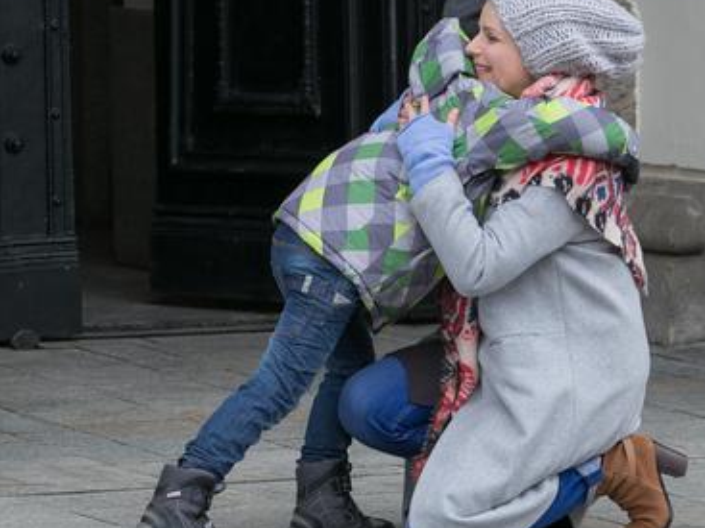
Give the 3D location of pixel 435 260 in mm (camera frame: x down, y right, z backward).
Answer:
(-7, 159, -9993)

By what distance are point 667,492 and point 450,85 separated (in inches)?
60.2

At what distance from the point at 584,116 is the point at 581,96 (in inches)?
7.2

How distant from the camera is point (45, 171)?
15158 mm

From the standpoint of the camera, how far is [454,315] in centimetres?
1016

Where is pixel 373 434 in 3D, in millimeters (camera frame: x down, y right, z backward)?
(335, 41, -10179)

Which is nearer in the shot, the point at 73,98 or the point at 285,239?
the point at 285,239

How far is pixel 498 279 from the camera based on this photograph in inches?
386

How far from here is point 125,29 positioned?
19.3 metres

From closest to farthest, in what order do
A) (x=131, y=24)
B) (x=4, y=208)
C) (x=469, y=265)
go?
(x=469, y=265) < (x=4, y=208) < (x=131, y=24)

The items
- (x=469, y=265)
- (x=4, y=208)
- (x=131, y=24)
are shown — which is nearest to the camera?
(x=469, y=265)

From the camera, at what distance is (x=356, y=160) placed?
10.0 m

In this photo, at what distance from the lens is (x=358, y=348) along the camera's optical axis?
33.9 ft

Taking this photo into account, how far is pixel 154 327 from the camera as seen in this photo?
1577cm

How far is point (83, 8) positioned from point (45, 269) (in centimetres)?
566

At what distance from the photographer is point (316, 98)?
52.3 feet

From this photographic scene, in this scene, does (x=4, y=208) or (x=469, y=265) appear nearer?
(x=469, y=265)

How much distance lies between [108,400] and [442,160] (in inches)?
155

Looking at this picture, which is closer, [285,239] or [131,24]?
[285,239]

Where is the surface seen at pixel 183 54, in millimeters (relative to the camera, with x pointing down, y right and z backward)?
(-657, -531, -16322)

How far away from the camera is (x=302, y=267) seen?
32.8 ft

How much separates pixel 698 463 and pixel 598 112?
223 cm
